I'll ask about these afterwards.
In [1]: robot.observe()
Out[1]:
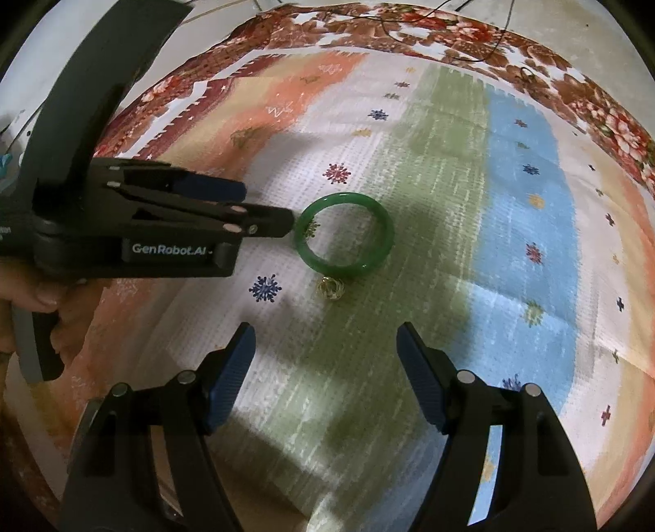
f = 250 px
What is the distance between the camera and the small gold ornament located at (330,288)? about 17.0 cm
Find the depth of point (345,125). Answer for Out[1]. about 24.8 cm
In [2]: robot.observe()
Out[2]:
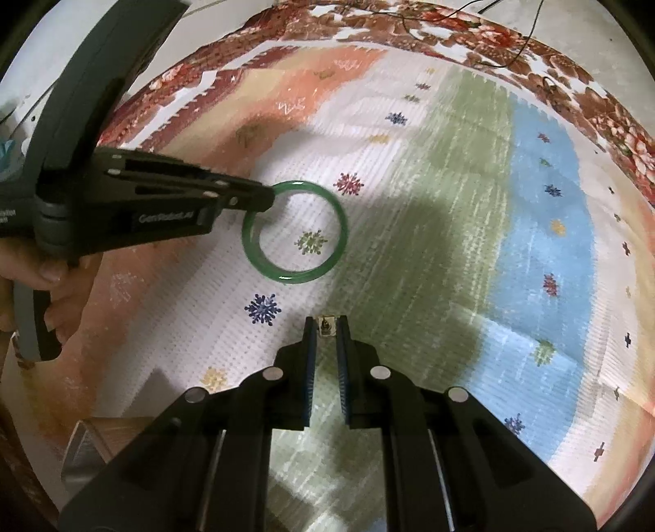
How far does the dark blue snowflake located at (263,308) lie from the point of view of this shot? about 16.0 cm
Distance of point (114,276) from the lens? about 17.9 cm
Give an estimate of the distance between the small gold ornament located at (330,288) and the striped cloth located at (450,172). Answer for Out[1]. about 15.9 cm
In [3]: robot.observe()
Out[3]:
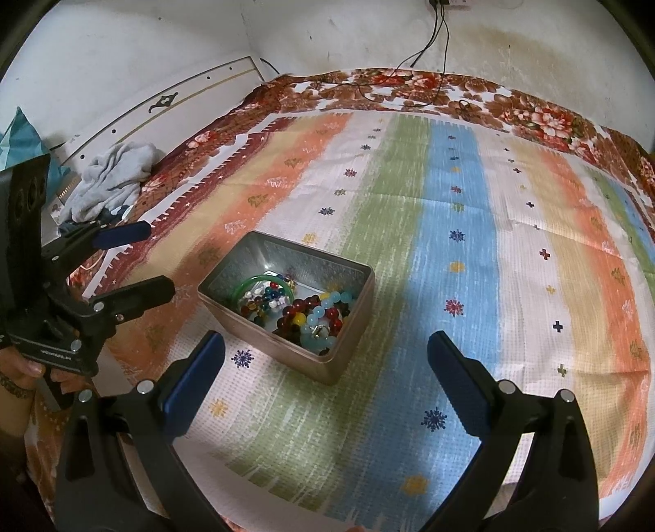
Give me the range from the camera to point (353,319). about 18.5 cm
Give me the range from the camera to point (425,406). about 18.2 cm
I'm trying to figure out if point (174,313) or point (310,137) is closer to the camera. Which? point (174,313)
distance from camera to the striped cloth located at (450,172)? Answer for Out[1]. about 20.6 cm
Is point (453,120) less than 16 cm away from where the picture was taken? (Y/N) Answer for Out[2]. N
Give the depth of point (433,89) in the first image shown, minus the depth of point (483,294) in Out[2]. 13.1 cm
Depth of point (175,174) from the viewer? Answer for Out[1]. about 14.0 cm
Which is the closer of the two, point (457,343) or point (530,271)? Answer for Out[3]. point (457,343)
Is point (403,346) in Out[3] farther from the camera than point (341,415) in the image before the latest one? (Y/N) Y
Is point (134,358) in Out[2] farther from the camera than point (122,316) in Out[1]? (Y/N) N
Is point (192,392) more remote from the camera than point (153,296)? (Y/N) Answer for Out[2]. N
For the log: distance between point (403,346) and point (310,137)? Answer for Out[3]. about 54.1 cm
